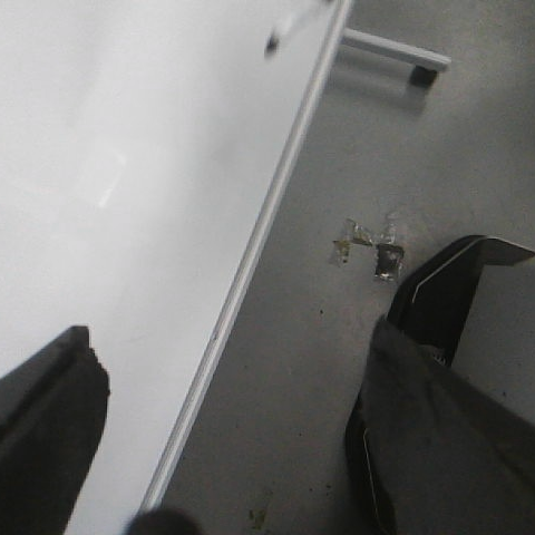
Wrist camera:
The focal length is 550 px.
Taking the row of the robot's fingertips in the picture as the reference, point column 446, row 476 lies below it.
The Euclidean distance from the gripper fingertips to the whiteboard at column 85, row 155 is 191 mm.
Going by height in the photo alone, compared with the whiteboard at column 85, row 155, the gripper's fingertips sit lower.
